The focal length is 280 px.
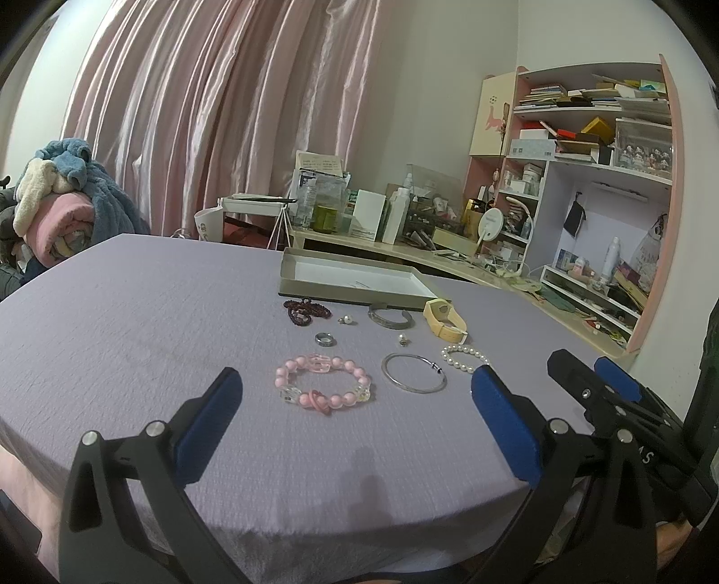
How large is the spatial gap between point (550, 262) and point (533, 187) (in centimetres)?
35.8

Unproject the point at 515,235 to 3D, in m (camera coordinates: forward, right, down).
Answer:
(1.091, 0.710, -0.267)

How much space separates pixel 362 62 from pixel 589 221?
1.270 metres

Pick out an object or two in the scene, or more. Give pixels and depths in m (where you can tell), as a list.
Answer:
- pink bead bracelet [322,382]
- worktop [135,324]: 0.241 m

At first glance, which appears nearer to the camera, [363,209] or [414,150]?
[363,209]

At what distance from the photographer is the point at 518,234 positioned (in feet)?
3.575

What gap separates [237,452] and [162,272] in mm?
360

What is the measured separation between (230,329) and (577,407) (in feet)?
1.532

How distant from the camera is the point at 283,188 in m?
1.181

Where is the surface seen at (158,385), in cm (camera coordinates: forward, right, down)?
(18.1, -17.1, 7.8)

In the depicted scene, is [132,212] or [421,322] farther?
[132,212]

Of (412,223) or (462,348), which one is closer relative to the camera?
(462,348)

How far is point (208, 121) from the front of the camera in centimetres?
88.1

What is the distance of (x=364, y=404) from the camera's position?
0.236 metres

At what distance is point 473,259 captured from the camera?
45.96 inches

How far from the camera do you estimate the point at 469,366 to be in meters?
0.324

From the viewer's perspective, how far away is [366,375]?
26.6 cm

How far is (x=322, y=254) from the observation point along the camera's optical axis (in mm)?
584
